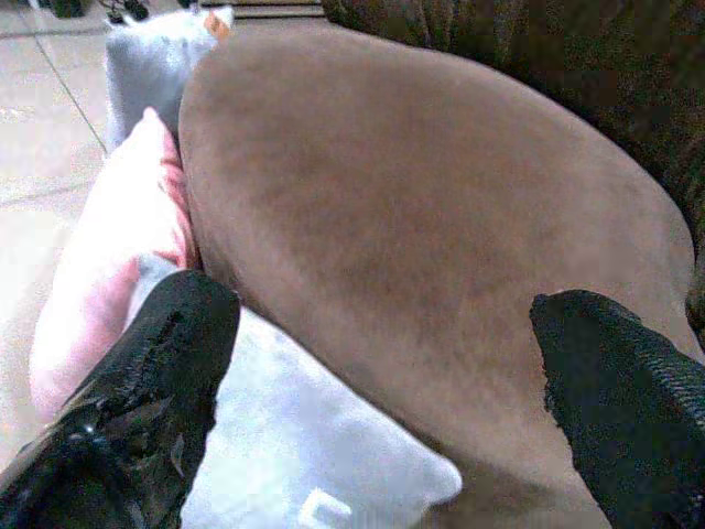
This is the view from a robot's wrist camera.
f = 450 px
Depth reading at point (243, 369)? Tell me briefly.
That's 287mm.
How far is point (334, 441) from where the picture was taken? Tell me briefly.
The depth is 266mm.
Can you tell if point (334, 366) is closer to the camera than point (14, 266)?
Yep
